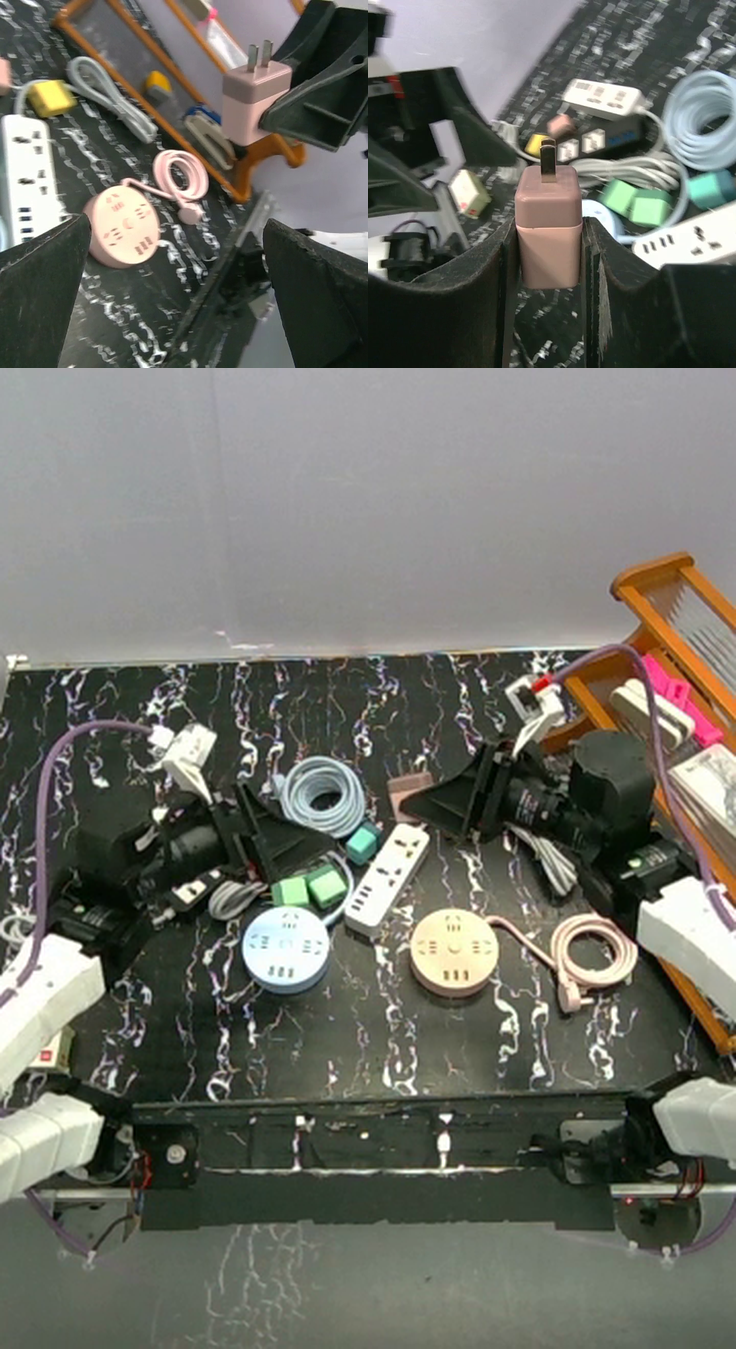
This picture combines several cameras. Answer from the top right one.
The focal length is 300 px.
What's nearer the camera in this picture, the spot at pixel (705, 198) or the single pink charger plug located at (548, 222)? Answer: the single pink charger plug located at (548, 222)
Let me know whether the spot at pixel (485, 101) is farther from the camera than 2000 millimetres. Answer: nope
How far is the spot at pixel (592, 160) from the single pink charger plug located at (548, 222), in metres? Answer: about 0.335 metres
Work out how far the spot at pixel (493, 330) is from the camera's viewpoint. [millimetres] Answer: about 88 millimetres
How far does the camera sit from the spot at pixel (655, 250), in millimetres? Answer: about 340 millimetres
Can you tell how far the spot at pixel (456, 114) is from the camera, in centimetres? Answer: about 30.1 centimetres
